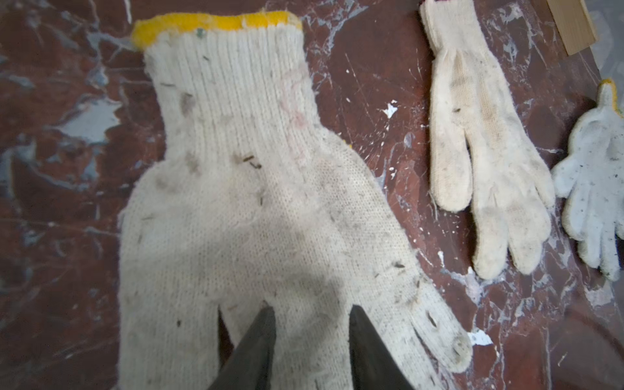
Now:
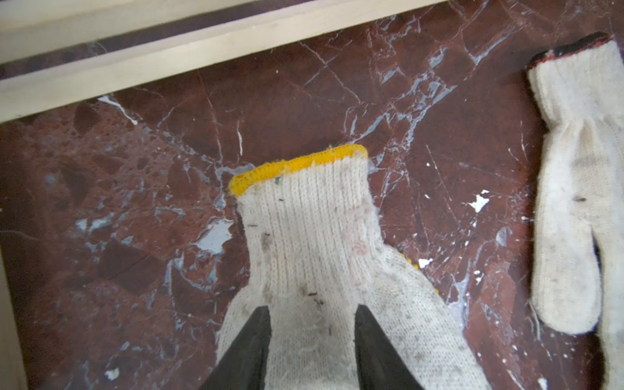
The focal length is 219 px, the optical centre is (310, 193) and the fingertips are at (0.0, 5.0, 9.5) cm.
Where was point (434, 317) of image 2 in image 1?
[367, 192]
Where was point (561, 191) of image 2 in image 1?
[445, 104]
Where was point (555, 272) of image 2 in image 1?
[445, 163]
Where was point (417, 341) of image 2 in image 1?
[353, 215]
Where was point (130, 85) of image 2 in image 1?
out of view
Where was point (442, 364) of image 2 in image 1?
[374, 231]
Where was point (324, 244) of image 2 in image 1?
[259, 113]
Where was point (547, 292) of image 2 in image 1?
[440, 180]
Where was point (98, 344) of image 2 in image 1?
out of view
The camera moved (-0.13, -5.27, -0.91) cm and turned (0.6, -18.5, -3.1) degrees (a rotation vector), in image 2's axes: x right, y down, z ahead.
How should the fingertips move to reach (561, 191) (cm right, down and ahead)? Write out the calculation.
In image 1: (445, 104)
Lens distortion: small
Corrected for the turn = (445, 104) rotated by (-0.6, 18.5, 3.1) degrees = (578, 90)
Disparity in y = 90 - 191 = -101 px
Pixels from centre = 90 - 193 = -103 px
Depth = (focal length · move down - pixels from centre · move ahead) / disparity = (219 · (-5.27) - (-103) · (-0.91)) / (-101) = (-1154.13 - 93.73) / (-101) = -1247.86 / (-101) = 12.4 cm
Right of the camera = (x - centre x) · depth / focal length = (561 - 310) · 12.4 / 219 = 14.2 cm
Down from the camera = (y - centre y) · depth / focal length = (191 - 193) · 12.4 / 219 = -0.1 cm
From the fingertips = (right, down, depth) - fingertips = (14.2, -0.1, 12.4) - (0.0, 5.0, 9.5) = (14.2, -5.1, 2.9) cm
If I closed now, would that point be between the fingertips? no
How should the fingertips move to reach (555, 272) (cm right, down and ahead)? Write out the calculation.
In image 1: (445, 163)
Lens distortion: small
Corrected for the turn = (445, 163) rotated by (-0.6, 18.5, 3.1) degrees = (574, 168)
Disparity in y = 168 - 272 = -104 px
Pixels from centre = 168 - 193 = -25 px
Depth = (focal length · move down - pixels from centre · move ahead) / disparity = (219 · (-5.27) - (-25) · (-0.91)) / (-104) = (-1154.13 - 22.75) / (-104) = -1176.88 / (-104) = 11.3 cm
Right of the camera ≈ 12.7 cm
Down from the camera ≈ 3.8 cm
From the fingertips = (right, down, depth) - fingertips = (12.7, 3.8, 11.3) - (0.0, 5.0, 9.5) = (12.7, -1.2, 1.8) cm
If I closed now, would that point be between the fingertips? no
